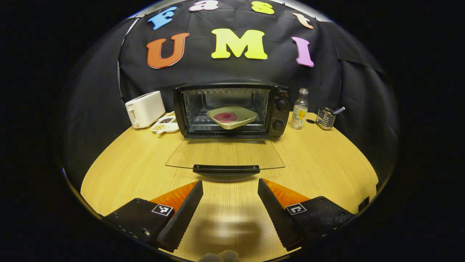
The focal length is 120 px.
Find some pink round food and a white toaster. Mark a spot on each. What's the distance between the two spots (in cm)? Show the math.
Pink round food: pixel (225, 117), depth ≈ 35.8 cm
White toaster: pixel (144, 107), depth ≈ 38.7 cm
Gap across the image ≈ 36.4 cm
Depth gap = 38.7 − 35.8 = 2.9 cm
Total distance = √(gap across the image² + depth gap²) = √(36.4² + 2.9²) = 36.5 cm
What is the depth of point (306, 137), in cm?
36.5
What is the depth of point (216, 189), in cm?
20.9
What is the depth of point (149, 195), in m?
0.172
